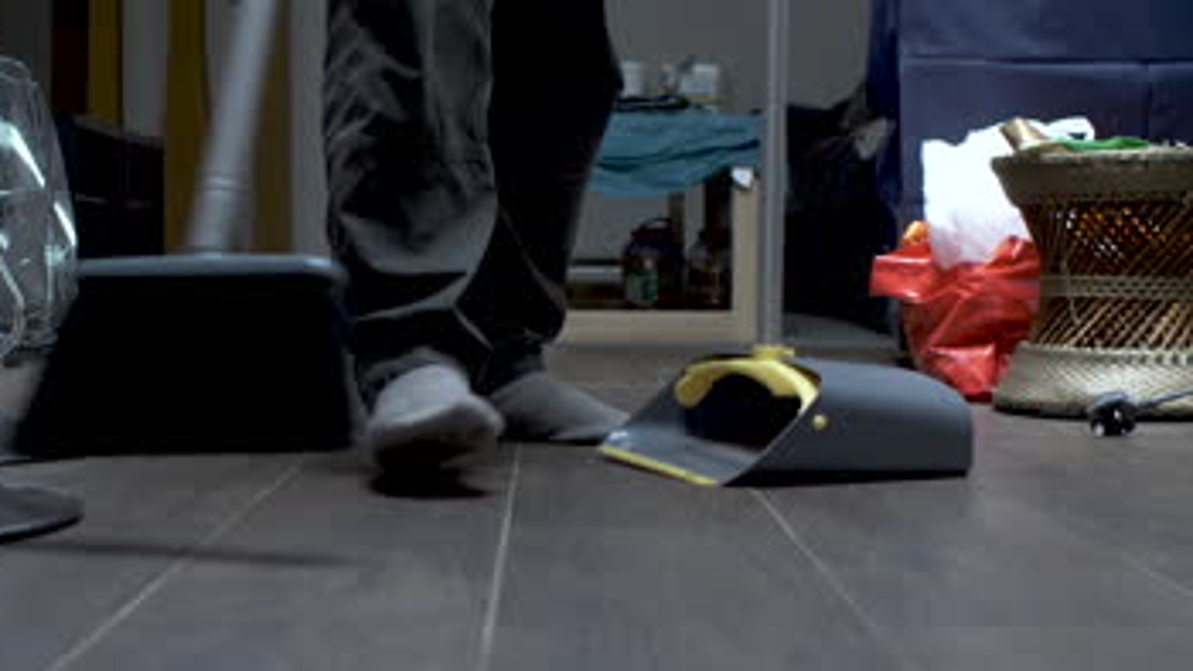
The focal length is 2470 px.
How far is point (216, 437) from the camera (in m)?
2.394
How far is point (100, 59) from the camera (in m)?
4.531
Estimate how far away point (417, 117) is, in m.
2.117
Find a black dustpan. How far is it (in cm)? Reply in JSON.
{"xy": [795, 424], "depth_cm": 215.0}
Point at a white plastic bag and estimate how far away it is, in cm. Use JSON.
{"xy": [976, 192], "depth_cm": 332.9}
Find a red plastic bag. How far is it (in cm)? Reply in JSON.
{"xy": [962, 311], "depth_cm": 328.3}
